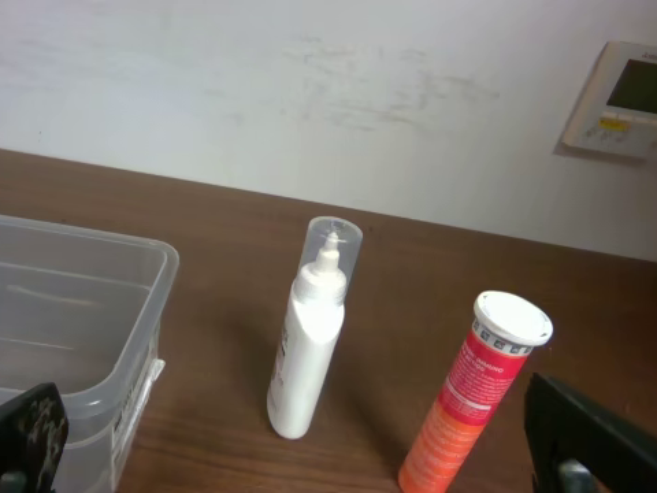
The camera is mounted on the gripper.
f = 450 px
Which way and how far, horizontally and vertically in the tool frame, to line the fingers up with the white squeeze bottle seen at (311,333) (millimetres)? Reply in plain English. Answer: The in-plane displacement from the gripper axis to the white squeeze bottle seen at (311,333) amounts to 18 millimetres to the right and 70 millimetres down.
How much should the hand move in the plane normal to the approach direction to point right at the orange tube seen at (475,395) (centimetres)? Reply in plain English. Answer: In gripper coordinates, pointing the fingers straight at the orange tube seen at (475,395) calls for a shift of 9.6 centimetres to the right and 8.4 centimetres down.
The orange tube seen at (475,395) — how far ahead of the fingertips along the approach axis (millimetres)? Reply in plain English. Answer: Along where the gripper points, the separation between its tips and the orange tube seen at (475,395) is 93 millimetres.
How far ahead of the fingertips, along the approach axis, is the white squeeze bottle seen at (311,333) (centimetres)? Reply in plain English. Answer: Along where the gripper points, the separation between its tips and the white squeeze bottle seen at (311,333) is 12.4 centimetres.
